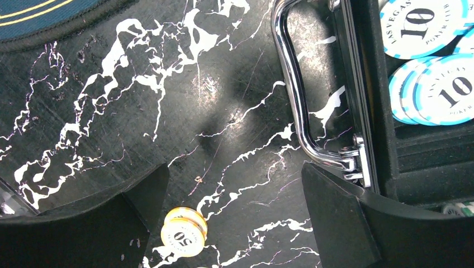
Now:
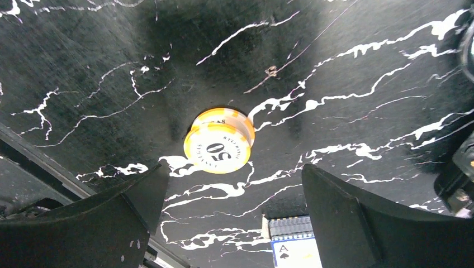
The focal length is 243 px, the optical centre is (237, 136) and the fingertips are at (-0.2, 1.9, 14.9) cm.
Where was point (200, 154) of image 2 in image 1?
[171, 242]
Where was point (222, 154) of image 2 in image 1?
[185, 240]
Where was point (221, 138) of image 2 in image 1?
[180, 228]
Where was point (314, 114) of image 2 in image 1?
[239, 201]
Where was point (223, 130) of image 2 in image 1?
[180, 222]
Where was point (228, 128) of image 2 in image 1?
[183, 220]
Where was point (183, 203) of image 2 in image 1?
out of view
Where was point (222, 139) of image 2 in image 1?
[181, 228]
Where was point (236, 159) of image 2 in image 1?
[195, 243]
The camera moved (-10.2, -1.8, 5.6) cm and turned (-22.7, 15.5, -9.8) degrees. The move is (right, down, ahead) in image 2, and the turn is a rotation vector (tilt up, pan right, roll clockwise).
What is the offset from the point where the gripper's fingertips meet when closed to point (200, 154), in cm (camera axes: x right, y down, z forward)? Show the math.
Same point in image 1: (171, 242)
Lens distortion: small
Corrected for the turn = (171, 242) rotated by (22.7, -15.5, 9.8) degrees = (91, 127)
Shift in x = 91 - 200 = -109 px
Pixels from centre = 91 - 237 = -146 px
Depth = (focal length * move right - pixels from centre * move ahead) / shift = (243 * (-10.2) - (-146) * 5.6) / (-109) = (-2478.6 - (-817.6)) / (-109) = -1661 / (-109) = 15.2 cm
Right of the camera = (x - centre x) * depth / focal length = (200 - 237) * 15.2 / 243 = -2.3 cm
Down from the camera = (y - centre y) * depth / focal length = (154 - 136) * 15.2 / 243 = 1.1 cm
Offset = (right, down, depth) - fingertips = (-2.3, 1.1, 15.2) - (-0.2, 1.9, 14.9) = (-2.1, -0.8, 0.3) cm
Would closing now pinch that exact spot? maybe
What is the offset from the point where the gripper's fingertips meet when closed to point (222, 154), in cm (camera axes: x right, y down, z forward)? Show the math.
Same point in image 1: (185, 240)
Lens distortion: small
Corrected for the turn = (185, 240) rotated by (22.7, -15.5, 9.8) degrees = (107, 127)
Shift in x = 107 - 222 = -115 px
Pixels from centre = 107 - 237 = -130 px
Depth = (focal length * move right - pixels from centre * move ahead) / shift = (243 * (-10.2) - (-130) * 5.6) / (-115) = (-2478.6 - (-728)) / (-115) = -1750.6 / (-115) = 15.2 cm
Right of the camera = (x - centre x) * depth / focal length = (222 - 237) * 15.2 / 243 = -0.9 cm
Down from the camera = (y - centre y) * depth / focal length = (154 - 136) * 15.2 / 243 = 1.1 cm
Offset = (right, down, depth) - fingertips = (-0.9, 1.1, 15.2) - (-0.2, 1.9, 14.9) = (-0.7, -0.8, 0.3) cm
Would closing now pinch that exact spot? maybe
